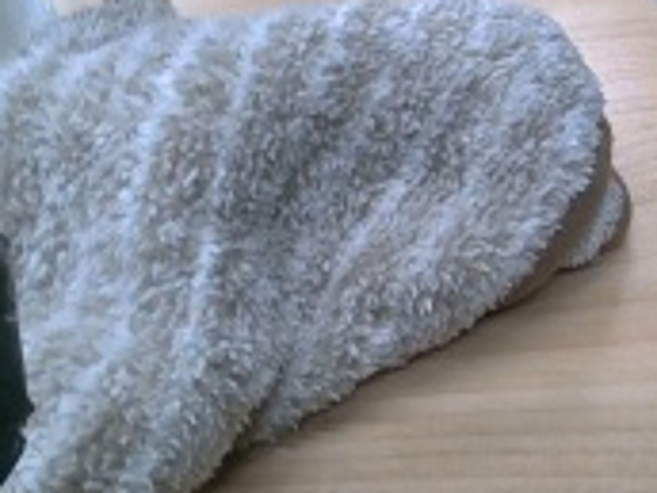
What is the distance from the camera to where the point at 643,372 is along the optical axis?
15.4 centimetres

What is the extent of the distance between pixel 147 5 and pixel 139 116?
5.7 centimetres

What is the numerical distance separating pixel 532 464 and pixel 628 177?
0.09 meters

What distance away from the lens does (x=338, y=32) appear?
0.16 m

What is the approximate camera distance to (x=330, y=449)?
15.2cm

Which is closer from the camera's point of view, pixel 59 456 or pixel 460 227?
pixel 59 456

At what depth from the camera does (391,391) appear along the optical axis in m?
0.16

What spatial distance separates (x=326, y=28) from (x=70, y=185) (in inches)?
2.25

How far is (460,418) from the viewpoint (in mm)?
152

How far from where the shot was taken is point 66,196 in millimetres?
153

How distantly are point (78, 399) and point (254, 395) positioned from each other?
3.0cm

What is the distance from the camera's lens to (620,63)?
0.24m

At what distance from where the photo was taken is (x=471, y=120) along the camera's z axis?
0.531ft

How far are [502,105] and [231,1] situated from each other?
0.563 feet

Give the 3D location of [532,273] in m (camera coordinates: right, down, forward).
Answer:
(0.041, 0.005, 0.164)

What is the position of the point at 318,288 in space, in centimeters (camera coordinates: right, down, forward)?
(-0.2, 0.8, 15.8)

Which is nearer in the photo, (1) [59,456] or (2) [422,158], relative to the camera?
(1) [59,456]

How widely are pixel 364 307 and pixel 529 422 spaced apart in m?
0.04

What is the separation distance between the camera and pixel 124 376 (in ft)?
0.45

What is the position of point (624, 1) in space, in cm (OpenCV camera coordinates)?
(9.7, -8.0, 26.5)

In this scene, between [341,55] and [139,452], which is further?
[341,55]
